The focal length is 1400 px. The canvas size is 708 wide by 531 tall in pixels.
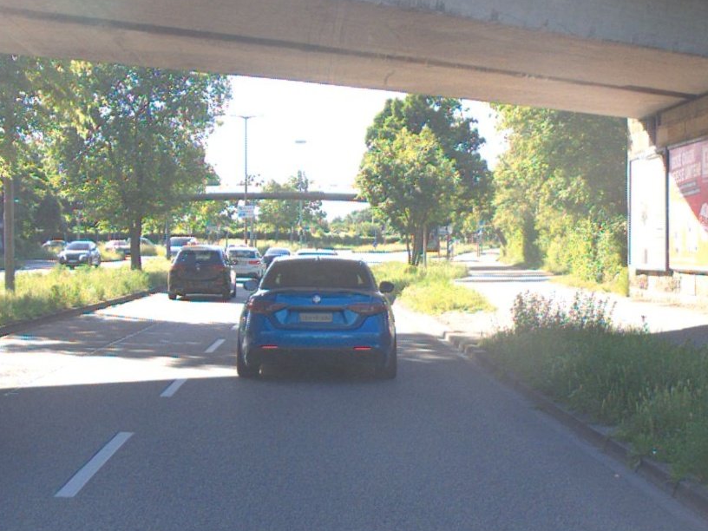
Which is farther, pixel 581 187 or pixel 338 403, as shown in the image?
pixel 581 187

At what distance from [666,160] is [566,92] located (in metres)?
4.07

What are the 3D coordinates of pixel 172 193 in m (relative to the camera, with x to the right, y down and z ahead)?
(-7.07, -2.68, 54.37)

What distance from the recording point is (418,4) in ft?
63.7

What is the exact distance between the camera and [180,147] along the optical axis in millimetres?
53407

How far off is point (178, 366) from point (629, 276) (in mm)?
21616

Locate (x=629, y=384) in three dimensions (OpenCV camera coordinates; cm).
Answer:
(233, 96, 1188)

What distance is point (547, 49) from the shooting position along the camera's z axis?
2340cm

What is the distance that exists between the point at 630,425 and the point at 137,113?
42.8 metres

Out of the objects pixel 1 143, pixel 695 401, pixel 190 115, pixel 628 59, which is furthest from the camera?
pixel 190 115

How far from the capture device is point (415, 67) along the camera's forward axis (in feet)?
83.8

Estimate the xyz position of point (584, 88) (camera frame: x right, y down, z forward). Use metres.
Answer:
(4.81, -3.53, 29.15)

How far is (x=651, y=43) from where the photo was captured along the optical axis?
2326 centimetres

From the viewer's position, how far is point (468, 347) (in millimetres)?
21387

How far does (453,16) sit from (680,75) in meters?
8.45

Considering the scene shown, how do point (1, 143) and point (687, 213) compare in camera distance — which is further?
point (1, 143)

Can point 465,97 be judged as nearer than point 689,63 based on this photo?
No

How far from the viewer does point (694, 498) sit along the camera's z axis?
847cm

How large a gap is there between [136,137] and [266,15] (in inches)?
1304

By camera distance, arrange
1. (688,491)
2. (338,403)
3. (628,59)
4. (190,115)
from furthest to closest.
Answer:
(190,115), (628,59), (338,403), (688,491)

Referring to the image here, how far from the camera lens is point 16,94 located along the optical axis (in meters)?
31.6

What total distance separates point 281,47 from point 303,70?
130 inches

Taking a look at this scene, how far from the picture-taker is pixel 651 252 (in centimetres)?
3437
